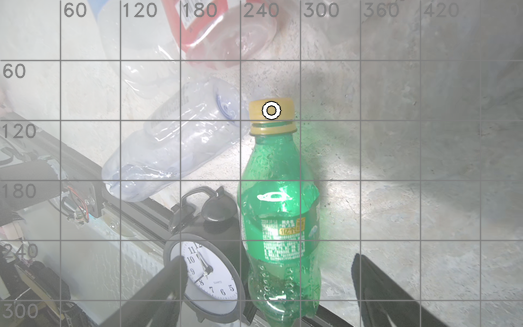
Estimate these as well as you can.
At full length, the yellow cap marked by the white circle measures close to one inch.
